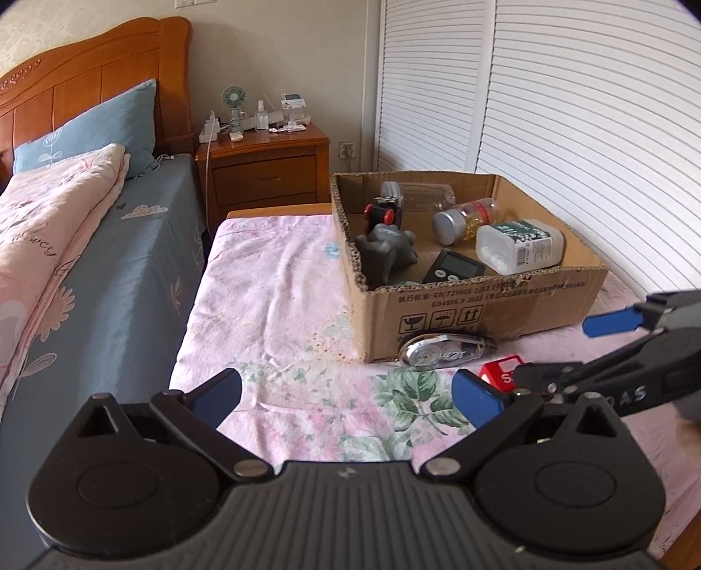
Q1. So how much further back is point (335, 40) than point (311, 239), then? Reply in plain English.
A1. Looks like 72.7 cm.

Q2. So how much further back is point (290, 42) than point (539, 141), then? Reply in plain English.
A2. Looks like 51.1 cm.

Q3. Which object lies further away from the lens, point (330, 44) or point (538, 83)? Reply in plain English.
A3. Looks like point (330, 44).

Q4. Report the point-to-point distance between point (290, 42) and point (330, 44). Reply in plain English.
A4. Roughly 17.7 cm in a straight line.

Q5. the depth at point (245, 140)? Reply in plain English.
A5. Roughly 103.4 cm from the viewpoint.

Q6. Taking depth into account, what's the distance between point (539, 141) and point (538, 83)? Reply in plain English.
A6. It's about 13.6 cm.

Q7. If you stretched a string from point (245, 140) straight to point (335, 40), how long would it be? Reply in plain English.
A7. Looks like 66.2 cm.

